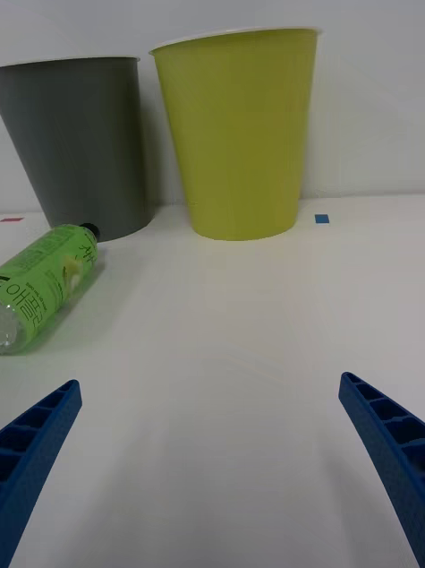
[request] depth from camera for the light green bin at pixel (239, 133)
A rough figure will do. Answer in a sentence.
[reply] The distance between the lens and the light green bin at pixel (239, 133) is 39cm.
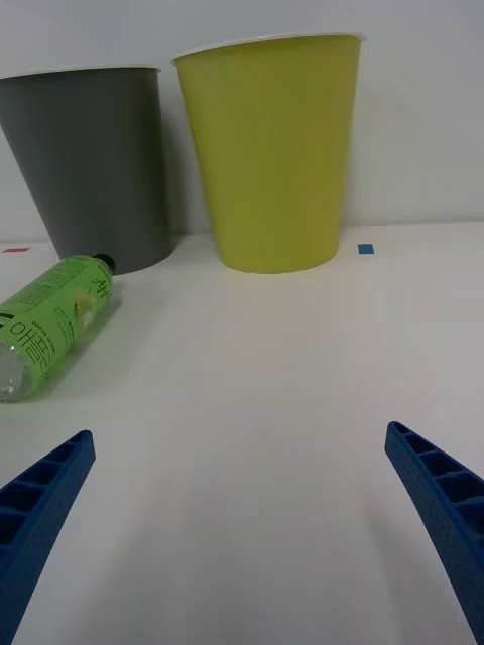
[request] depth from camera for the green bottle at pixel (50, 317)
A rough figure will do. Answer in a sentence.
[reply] The distance between the lens and the green bottle at pixel (50, 317) is 31cm.
